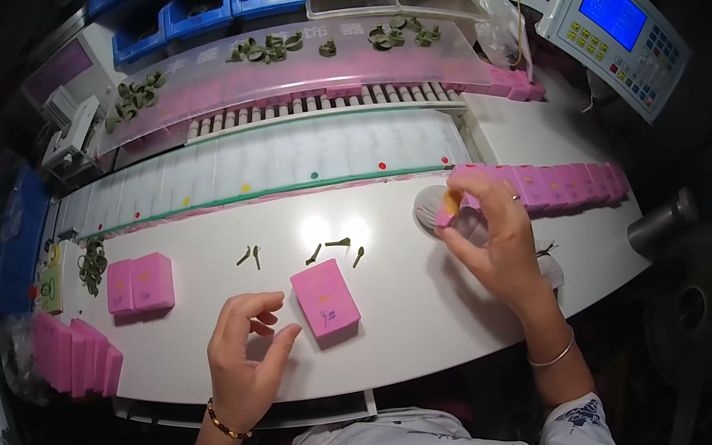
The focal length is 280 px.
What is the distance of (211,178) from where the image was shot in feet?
1.196

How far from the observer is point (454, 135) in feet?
1.396

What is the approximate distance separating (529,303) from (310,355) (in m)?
0.244

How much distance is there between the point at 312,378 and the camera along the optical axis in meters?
0.282

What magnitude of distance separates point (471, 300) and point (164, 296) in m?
0.391

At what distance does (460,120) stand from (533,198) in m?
0.200

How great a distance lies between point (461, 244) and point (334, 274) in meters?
0.136

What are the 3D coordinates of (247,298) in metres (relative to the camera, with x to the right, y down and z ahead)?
(-0.092, 0.064, 0.220)

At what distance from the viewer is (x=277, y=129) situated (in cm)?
40.2

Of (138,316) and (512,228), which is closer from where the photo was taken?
(512,228)

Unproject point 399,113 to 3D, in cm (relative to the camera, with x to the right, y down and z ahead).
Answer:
(6.9, -17.3, 42.2)

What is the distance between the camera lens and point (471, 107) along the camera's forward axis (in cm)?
45.8

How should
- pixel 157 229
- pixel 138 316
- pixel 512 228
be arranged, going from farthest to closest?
pixel 157 229 → pixel 138 316 → pixel 512 228

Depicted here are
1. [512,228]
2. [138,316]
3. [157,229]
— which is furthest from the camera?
[157,229]

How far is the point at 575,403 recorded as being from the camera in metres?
0.200

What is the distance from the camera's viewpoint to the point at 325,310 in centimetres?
28.3

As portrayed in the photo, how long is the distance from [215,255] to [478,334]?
351 mm

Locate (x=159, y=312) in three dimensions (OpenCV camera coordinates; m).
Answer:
(-0.255, 0.112, 0.285)

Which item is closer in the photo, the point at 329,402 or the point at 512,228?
the point at 512,228

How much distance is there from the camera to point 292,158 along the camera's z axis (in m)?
0.379

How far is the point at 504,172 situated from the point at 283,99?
1.194 feet

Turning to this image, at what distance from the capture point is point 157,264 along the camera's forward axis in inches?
11.37

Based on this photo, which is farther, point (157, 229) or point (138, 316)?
point (157, 229)
